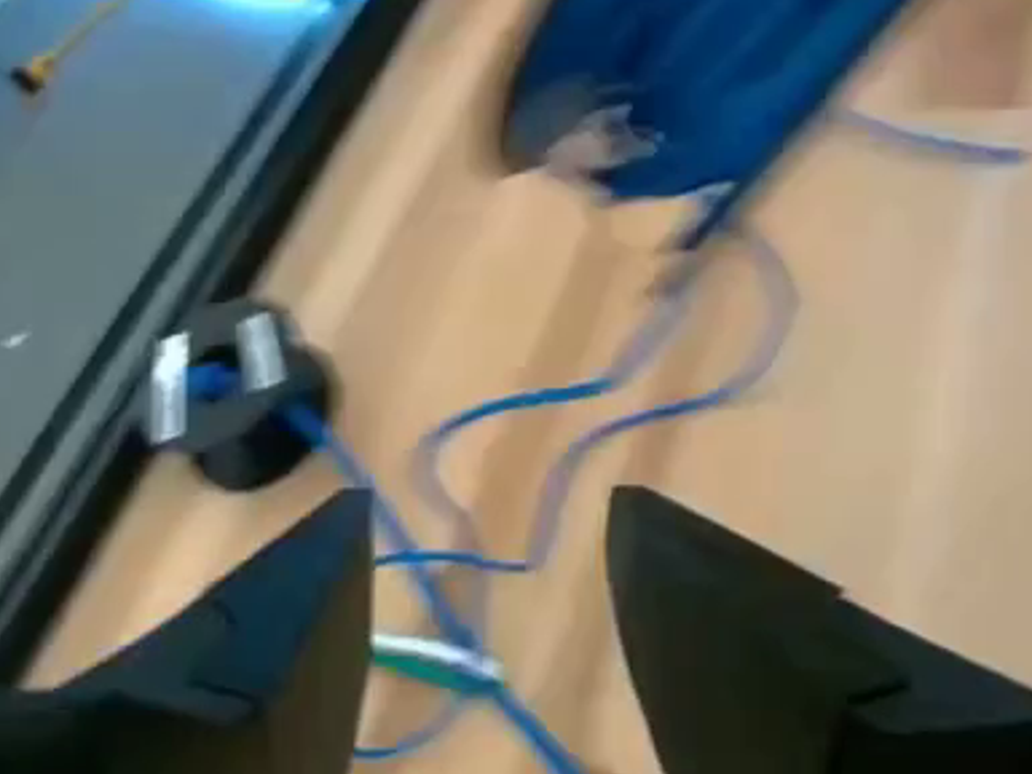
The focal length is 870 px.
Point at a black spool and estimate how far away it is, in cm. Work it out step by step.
Location: (245, 445)
Edge pixels: (243, 492), (266, 303)
Size in the image = sqrt((266 - 243)**2 + (492 - 303)**2) = 190 px
Actual size ~ 7.2 cm
Distance = focal length * actual size / size in the image = 870 * 7.2 / 190 = 33.0 cm
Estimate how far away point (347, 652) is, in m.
0.079
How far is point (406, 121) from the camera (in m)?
0.409
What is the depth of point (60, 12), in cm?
265.3
